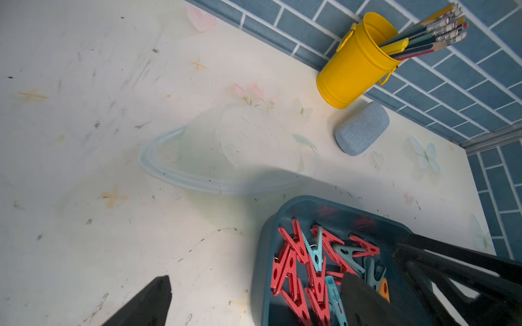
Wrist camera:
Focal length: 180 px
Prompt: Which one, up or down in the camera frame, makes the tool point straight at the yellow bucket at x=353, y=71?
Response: It's up.

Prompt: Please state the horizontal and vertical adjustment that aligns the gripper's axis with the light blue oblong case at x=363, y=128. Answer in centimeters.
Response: The offset is 20.0 cm right and 0.4 cm up.

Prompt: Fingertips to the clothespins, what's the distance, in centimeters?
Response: approx 17.4 cm

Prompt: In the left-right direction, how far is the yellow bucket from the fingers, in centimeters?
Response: I'd say 16.7 cm right.

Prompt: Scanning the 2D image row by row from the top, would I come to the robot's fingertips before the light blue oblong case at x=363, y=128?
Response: No.

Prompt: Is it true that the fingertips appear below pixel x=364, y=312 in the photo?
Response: No.

